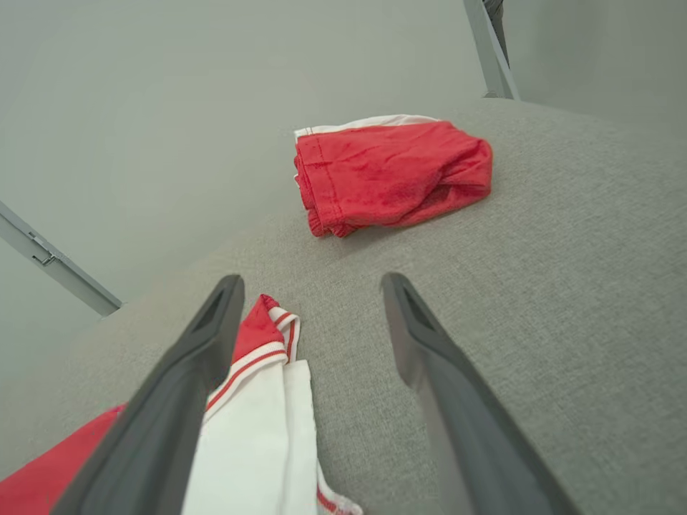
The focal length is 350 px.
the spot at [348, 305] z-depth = 25.1 cm.
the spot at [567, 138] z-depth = 29.6 cm.
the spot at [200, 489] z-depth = 18.5 cm.
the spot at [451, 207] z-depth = 27.4 cm.
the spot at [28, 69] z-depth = 51.5 cm.
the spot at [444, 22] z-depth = 60.7 cm.
